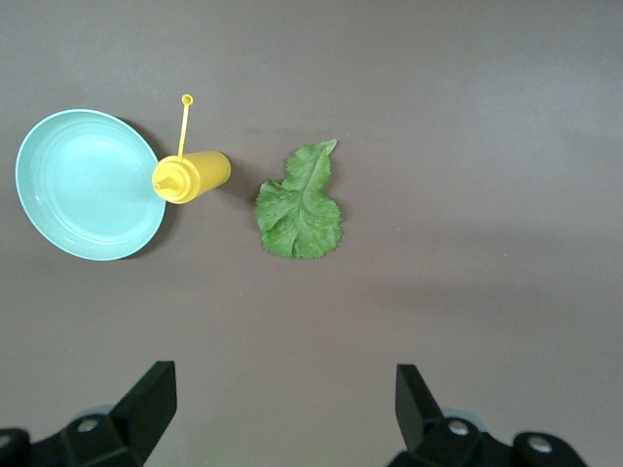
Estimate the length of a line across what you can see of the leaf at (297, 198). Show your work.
True span ≈ 14.1 cm
Edge pixels: (294, 154), (301, 257)
Span in pixels = √((301 − 294)² + (257 − 154)²) = 103 px
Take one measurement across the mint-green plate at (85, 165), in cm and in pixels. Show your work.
True span ≈ 19.8 cm
Edge pixels: (74, 110), (103, 260)
Span in pixels = √((103 − 74)² + (260 − 110)²) = 153 px
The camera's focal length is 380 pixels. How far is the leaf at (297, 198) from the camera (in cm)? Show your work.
Distance from the camera = focal length × true span ÷ span in pixels = 380 × 14.1 ÷ 103 = 52.0 cm
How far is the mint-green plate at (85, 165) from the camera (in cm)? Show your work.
Distance from the camera = focal length × true span ÷ span in pixels = 380 × 19.8 ÷ 153 = 49.2 cm
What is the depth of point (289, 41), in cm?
46.5
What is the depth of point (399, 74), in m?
0.47
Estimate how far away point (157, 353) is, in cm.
58.0
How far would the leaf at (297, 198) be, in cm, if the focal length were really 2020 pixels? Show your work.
Distance from the camera = focal length × true span ÷ span in pixels = 2020 × 14.1 ÷ 103 = 276.5 cm
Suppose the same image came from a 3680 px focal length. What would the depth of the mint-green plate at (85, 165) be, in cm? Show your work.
Distance from the camera = focal length × true span ÷ span in pixels = 3680 × 19.8 ÷ 153 = 476.2 cm
